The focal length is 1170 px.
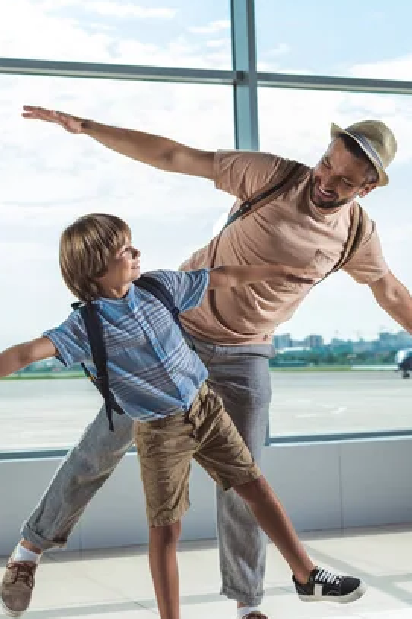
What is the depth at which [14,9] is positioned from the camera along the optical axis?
5.17 m

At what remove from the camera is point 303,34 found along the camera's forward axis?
18.5ft

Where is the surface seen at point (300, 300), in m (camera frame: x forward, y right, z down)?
(3.29, 0.27, -0.03)

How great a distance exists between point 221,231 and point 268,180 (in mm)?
234

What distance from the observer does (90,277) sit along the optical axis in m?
2.80

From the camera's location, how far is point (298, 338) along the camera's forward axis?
5.63 m

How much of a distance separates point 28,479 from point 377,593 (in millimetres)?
1664

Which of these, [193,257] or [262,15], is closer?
[193,257]

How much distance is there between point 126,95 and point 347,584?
118 inches

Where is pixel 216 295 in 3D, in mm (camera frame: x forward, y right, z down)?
(3213, 29, -38)

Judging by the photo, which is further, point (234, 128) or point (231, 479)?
point (234, 128)

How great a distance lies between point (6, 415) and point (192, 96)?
170 centimetres

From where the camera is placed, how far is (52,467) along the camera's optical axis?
4889 mm

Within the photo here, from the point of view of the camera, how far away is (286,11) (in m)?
5.61

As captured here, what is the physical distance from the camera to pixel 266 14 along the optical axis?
219 inches

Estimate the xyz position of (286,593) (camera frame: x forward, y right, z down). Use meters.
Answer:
(3.89, 0.27, 0.94)

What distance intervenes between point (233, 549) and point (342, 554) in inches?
58.5

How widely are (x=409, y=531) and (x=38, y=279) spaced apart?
78.1 inches

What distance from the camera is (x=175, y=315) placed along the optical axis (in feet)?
9.68

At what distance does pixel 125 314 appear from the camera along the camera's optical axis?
282 cm

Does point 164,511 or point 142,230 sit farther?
point 142,230
